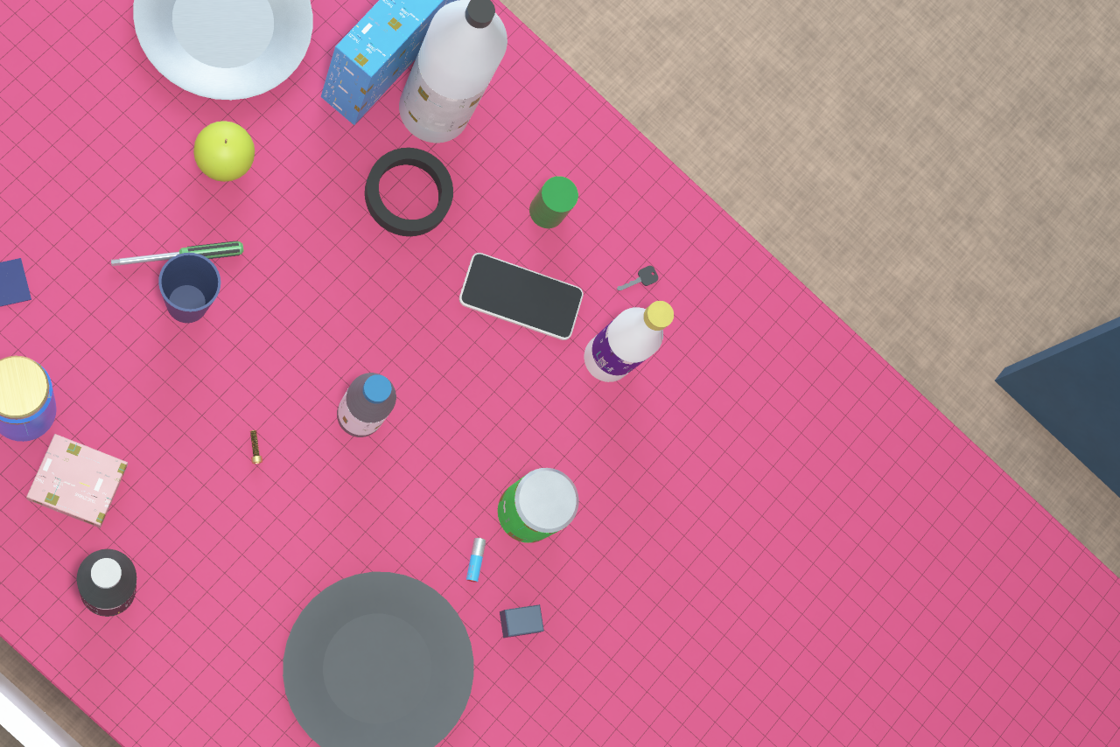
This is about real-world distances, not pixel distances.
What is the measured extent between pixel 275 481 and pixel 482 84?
1.680 feet

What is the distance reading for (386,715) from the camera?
2070 millimetres

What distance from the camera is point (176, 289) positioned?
6.935 ft

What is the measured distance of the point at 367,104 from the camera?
2.177m

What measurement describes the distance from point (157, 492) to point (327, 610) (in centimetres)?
23.5

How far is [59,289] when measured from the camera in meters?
2.088

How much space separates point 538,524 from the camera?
2.046 metres

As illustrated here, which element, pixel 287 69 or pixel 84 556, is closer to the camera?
pixel 84 556

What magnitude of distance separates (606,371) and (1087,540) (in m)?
1.302

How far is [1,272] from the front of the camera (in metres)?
2.074

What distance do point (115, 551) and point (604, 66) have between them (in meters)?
1.477

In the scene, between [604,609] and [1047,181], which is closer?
[604,609]

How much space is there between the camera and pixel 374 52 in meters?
2.056

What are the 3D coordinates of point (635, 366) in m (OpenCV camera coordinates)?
(0.089, -0.008, 2.143)

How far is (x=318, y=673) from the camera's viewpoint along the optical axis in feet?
6.759

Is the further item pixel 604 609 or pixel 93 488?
pixel 604 609

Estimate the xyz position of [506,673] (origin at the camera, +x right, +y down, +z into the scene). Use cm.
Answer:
(-6.2, 34.8, 211.5)
